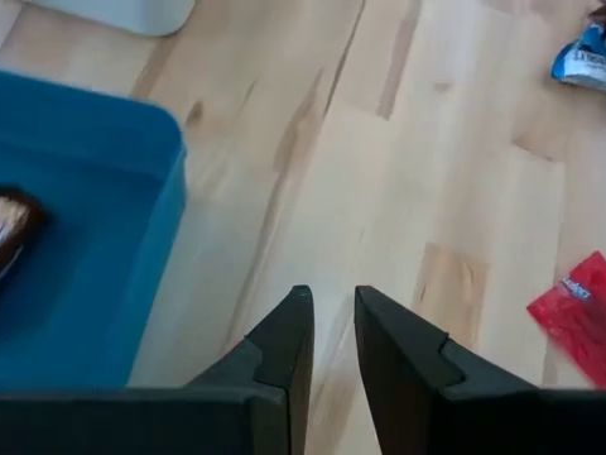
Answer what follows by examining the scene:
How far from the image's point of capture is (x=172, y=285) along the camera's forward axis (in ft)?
0.79

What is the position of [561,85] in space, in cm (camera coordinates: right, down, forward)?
(19.8, -10.9, 31.5)

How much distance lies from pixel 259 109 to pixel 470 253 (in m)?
0.17

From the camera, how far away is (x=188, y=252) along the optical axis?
246 mm

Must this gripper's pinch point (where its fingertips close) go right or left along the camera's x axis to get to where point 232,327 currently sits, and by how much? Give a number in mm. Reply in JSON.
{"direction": "left", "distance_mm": 49}

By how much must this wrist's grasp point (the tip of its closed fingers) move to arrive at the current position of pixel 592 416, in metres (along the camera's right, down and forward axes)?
(0.016, -0.004, -0.074)

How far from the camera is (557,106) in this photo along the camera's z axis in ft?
1.01

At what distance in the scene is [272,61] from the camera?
0.30 metres

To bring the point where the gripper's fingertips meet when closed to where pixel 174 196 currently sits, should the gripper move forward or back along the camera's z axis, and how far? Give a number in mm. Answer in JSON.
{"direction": "forward", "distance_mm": 106}

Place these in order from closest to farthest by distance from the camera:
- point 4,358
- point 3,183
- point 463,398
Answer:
point 463,398 < point 4,358 < point 3,183

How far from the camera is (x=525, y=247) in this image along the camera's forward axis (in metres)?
0.27

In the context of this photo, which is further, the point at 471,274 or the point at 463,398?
the point at 471,274

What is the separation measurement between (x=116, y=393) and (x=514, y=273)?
274 millimetres

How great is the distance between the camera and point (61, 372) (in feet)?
0.71

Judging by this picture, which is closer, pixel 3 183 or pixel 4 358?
pixel 4 358

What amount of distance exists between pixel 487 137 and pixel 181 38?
232mm

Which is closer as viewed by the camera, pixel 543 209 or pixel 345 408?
pixel 345 408

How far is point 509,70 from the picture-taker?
12.41 inches

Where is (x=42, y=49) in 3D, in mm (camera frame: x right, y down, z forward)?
(-181, -123, 279)

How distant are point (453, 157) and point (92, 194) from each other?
239 mm

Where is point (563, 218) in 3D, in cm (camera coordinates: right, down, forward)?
(17.8, -0.6, 27.9)

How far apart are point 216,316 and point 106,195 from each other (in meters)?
0.10

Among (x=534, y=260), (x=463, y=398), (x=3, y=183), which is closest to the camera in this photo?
(x=463, y=398)

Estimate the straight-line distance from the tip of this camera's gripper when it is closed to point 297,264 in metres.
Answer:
0.14

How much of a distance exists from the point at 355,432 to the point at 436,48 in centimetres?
27.6

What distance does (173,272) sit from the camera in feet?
0.79

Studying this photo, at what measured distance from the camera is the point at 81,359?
0.22m
